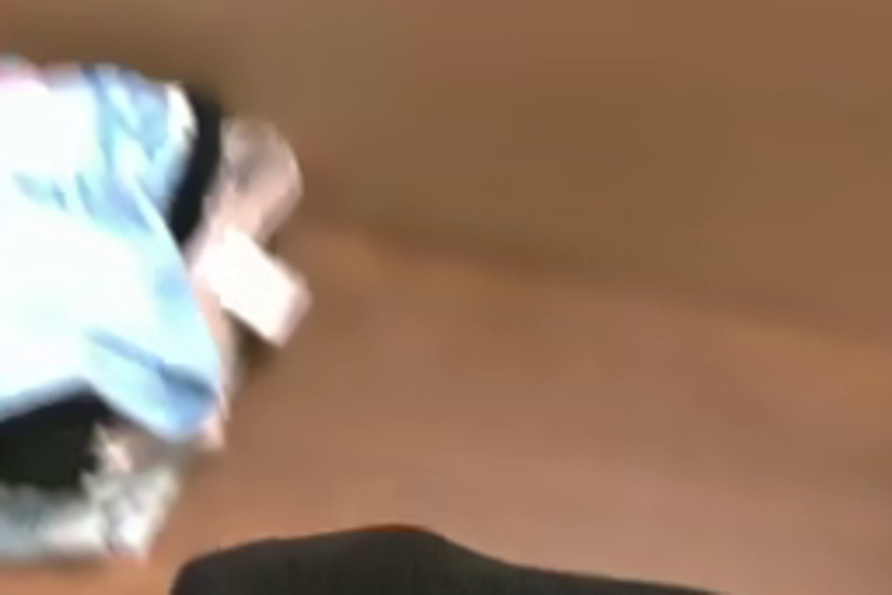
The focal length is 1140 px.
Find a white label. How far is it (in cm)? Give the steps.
Pixel: (260, 288)
Endpoints: (204, 246), (297, 321)
Span in the image = sqrt((297 - 204)^2 + (321 - 246)^2) = 119 px
True span ≈ 7.0 cm
Distance from the camera = focal length * true span / span in the image = 1140 * 7.0 / 119 = 67.1 cm
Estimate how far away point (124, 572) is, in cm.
63.2
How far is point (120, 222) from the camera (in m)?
0.596
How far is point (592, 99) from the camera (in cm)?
63.7
